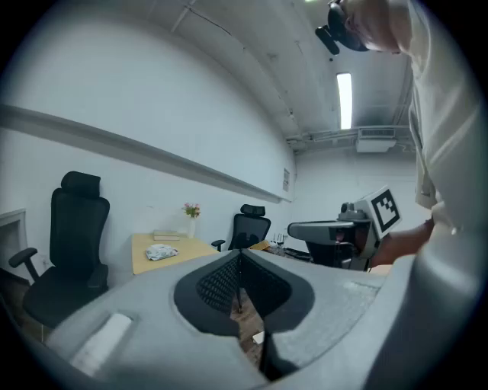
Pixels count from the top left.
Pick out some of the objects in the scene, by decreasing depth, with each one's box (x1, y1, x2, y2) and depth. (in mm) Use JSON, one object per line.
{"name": "black office chair", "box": [211, 204, 271, 251], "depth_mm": 1553}
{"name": "flower vase", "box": [188, 217, 196, 238], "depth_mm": 1040}
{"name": "book", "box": [153, 231, 185, 241], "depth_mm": 800}

